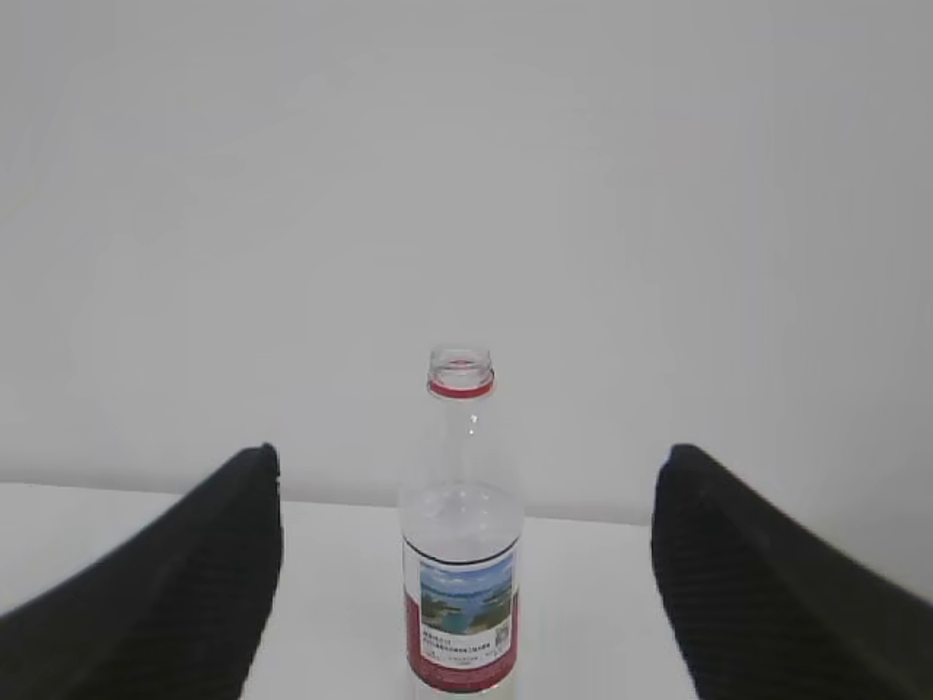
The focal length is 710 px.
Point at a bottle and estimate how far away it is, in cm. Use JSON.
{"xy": [461, 514], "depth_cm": 34.5}
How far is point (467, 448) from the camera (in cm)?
34.5
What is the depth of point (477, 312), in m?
0.518
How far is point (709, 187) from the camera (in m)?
0.461
